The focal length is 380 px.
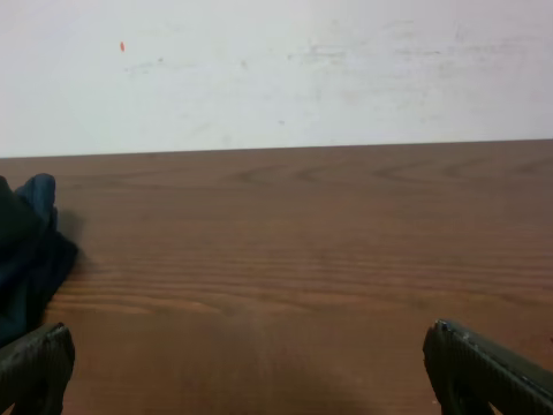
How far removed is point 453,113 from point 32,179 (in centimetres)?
58.3

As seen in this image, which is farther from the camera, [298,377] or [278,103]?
[278,103]

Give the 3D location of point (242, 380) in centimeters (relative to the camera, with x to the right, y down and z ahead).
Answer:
(-2.5, 12.3, 26.4)

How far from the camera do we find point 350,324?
1.008 ft

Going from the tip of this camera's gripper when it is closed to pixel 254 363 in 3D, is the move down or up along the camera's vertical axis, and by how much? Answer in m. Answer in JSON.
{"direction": "down", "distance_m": 0.082}

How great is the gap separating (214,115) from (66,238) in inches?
11.36

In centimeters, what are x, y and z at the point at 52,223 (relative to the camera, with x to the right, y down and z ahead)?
(-21.7, 1.5, 34.6)

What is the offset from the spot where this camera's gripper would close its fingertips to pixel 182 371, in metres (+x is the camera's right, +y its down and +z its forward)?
(-0.062, 0.087, 0.175)

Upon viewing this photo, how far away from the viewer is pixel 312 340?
0.294 m

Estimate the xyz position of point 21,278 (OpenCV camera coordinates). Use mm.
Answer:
(-209, 58, 290)

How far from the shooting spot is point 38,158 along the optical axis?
0.604 m

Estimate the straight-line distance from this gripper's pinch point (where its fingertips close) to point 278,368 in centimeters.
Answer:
19.7

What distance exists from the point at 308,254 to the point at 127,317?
0.181 m

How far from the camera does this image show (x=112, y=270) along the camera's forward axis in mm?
365

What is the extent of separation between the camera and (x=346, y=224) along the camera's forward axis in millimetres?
430

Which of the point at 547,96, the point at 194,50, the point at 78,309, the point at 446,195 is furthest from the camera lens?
the point at 547,96

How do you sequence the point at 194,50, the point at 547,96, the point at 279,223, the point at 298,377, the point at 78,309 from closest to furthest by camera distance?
the point at 298,377, the point at 78,309, the point at 279,223, the point at 194,50, the point at 547,96

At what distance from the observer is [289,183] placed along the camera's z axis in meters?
0.513

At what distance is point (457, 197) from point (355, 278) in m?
0.207

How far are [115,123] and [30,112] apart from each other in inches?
5.50

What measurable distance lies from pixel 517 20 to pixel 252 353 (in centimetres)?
56.6

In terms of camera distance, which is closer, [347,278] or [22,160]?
[347,278]

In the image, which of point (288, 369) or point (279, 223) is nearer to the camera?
point (288, 369)

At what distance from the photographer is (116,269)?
0.366 m

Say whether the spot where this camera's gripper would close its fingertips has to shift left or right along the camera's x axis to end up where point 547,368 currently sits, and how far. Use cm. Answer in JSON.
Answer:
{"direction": "right", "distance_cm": 19.8}

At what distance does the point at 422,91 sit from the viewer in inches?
22.75

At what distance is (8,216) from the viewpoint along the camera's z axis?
10.49 inches
